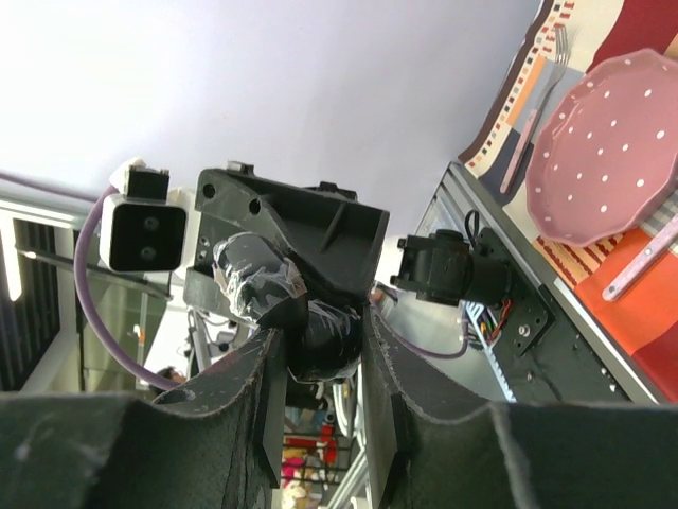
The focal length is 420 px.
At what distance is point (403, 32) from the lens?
0.631 meters

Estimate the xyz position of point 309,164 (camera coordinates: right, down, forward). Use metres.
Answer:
(-0.052, -0.168, 0.751)

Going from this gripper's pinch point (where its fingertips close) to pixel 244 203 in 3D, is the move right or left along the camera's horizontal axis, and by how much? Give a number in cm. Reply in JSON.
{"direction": "left", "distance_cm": 4.2}

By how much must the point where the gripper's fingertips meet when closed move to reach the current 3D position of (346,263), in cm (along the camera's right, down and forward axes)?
(0.7, -1.8, 1.7)

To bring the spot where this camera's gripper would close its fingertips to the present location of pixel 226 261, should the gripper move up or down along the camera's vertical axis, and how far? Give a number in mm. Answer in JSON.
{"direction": "up", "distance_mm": 19}

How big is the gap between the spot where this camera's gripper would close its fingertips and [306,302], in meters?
0.022

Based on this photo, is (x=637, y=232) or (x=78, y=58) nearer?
(x=637, y=232)

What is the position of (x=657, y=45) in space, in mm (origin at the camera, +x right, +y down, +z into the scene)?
(305, -204, 394)

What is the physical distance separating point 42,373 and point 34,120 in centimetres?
404.4

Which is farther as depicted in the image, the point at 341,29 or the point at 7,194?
the point at 7,194

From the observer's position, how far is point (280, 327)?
12.0cm

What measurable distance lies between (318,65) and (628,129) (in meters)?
0.442

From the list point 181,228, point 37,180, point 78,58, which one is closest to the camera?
point 181,228

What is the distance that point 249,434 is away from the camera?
6.5 cm

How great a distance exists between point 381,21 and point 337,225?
0.549 metres

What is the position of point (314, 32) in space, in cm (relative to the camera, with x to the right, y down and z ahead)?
(-3.8, -34.1, 62.4)

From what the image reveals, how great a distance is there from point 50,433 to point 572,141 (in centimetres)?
54.3

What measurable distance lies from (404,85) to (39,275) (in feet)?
12.988

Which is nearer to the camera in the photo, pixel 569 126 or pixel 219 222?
pixel 219 222

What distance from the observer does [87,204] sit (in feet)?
2.512

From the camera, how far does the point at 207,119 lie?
690 millimetres

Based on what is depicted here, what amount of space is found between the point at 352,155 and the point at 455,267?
0.345m

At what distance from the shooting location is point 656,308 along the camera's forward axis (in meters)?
0.346

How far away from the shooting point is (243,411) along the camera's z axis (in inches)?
2.43

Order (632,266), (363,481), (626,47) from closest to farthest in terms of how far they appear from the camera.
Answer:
(632,266) → (626,47) → (363,481)

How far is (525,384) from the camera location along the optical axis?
472 millimetres

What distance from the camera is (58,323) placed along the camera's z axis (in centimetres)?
409.4
